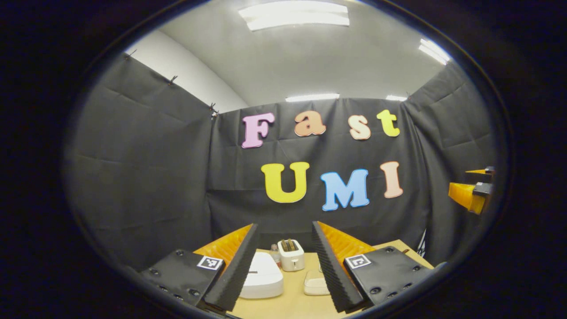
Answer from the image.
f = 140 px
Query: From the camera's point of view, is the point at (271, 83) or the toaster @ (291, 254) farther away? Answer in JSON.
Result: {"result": "point at (271, 83)"}
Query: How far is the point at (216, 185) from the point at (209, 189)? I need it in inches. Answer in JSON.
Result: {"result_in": 3.4}
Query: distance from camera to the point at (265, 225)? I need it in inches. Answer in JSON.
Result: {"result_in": 39.2}
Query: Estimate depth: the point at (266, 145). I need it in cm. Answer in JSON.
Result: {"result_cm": 116.6}
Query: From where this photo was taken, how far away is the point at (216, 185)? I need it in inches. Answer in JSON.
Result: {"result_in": 44.8}
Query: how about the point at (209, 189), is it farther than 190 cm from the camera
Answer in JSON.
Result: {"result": false}
